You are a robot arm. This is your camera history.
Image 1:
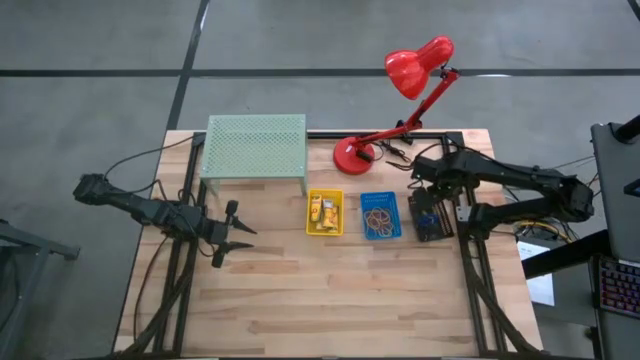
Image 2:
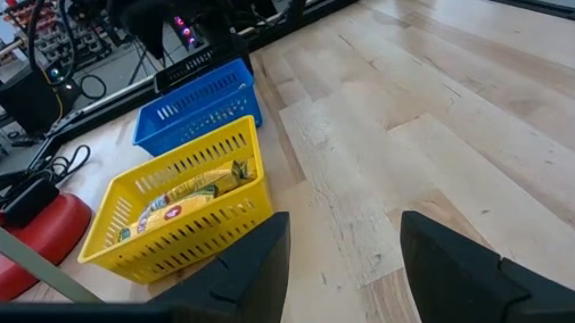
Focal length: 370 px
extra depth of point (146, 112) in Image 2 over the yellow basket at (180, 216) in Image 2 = 22.4 cm.
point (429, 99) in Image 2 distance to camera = 35.7 cm.
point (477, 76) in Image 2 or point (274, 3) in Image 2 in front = Point (477, 76) in Image 2.
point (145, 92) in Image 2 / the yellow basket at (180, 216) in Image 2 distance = 51.2 cm.
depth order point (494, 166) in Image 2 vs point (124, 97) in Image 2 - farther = Point (124, 97) in Image 2.
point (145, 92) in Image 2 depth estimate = 72.0 cm.
